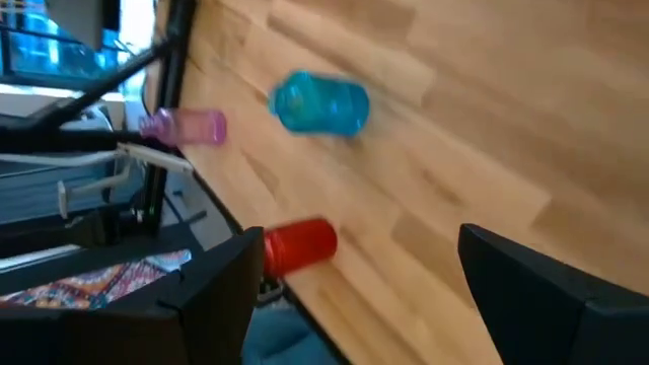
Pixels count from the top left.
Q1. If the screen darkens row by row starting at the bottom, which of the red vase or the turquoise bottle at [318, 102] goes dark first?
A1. the red vase

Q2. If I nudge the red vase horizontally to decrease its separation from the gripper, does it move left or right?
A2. right

